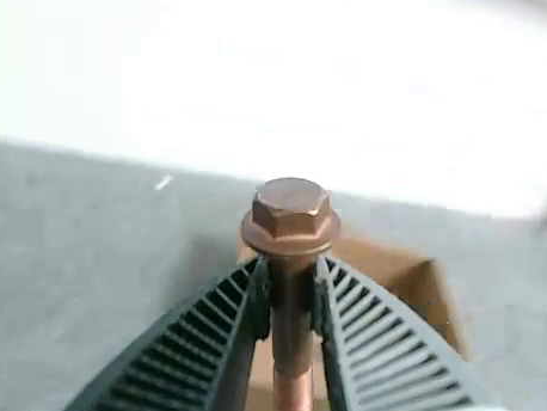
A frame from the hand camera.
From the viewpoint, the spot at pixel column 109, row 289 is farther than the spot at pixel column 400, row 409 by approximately 11 inches.
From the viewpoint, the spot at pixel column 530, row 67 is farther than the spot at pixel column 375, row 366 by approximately 17 inches.
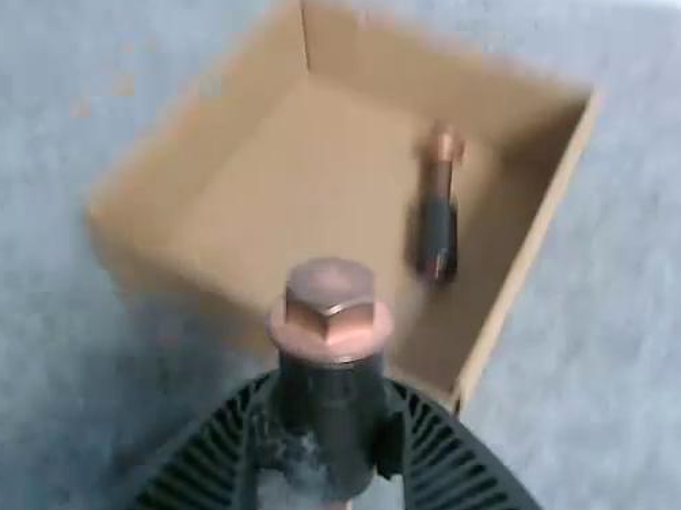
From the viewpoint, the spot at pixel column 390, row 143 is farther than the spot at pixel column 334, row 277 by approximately 8 inches.
